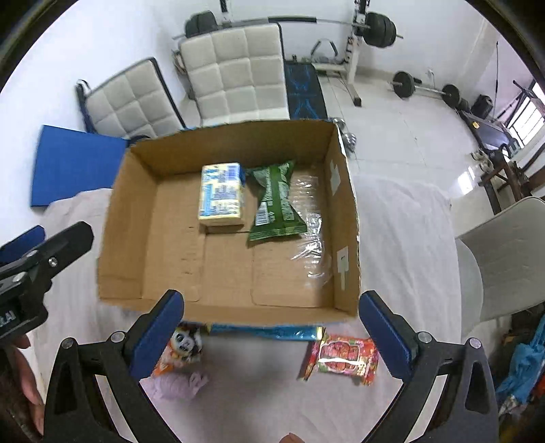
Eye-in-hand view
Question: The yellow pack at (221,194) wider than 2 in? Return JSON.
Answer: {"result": true}

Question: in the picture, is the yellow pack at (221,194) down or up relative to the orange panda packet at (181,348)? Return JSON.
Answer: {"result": "up"}

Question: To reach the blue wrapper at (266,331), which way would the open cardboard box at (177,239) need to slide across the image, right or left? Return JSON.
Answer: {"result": "right"}

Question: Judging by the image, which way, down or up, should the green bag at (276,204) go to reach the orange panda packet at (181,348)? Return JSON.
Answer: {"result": "down"}

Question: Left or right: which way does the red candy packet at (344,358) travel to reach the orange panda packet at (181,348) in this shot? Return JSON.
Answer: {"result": "left"}

